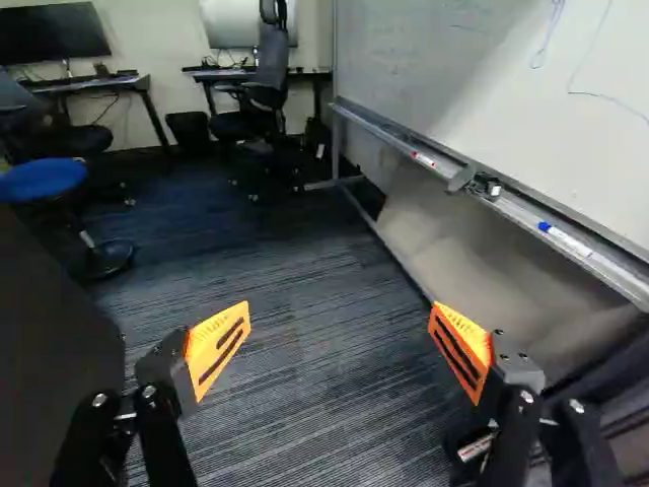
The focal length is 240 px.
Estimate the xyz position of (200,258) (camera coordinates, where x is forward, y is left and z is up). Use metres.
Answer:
(1.430, 0.795, -0.026)

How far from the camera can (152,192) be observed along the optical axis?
2019 millimetres

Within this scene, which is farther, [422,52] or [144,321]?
[144,321]

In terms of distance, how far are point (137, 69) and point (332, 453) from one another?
326.1cm

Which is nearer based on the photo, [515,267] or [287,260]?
[515,267]

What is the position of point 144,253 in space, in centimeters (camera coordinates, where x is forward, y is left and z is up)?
(144.8, 114.6, 0.4)

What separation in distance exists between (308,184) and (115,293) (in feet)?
4.716

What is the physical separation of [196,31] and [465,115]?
2.679m

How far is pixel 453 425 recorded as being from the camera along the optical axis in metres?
0.823

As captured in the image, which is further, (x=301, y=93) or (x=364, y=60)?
(x=301, y=93)

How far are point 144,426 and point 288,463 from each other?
0.879 m

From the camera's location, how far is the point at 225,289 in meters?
1.261

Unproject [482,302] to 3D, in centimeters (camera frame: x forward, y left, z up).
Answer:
(96.7, -59.6, -19.8)

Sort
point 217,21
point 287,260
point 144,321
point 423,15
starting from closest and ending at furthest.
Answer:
point 423,15, point 144,321, point 287,260, point 217,21

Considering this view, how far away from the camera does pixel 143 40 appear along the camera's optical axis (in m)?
2.044

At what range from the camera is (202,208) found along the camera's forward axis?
1.846 metres

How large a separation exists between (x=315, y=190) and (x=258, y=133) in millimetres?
615

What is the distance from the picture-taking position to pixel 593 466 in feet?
0.246

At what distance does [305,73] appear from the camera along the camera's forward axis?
89.22 inches

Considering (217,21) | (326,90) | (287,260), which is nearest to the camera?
(287,260)

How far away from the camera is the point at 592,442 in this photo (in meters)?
0.083

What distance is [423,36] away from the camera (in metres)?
0.827

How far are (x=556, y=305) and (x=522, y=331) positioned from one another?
157 millimetres
